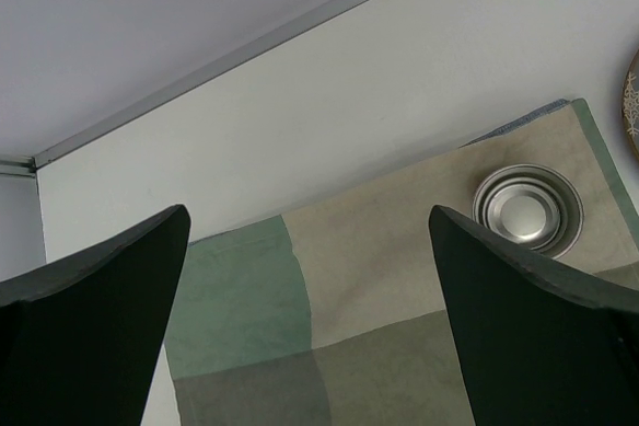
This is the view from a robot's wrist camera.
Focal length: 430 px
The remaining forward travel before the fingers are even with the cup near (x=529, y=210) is 132 millimeters.
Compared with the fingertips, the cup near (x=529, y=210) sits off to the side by 197 millimeters right.
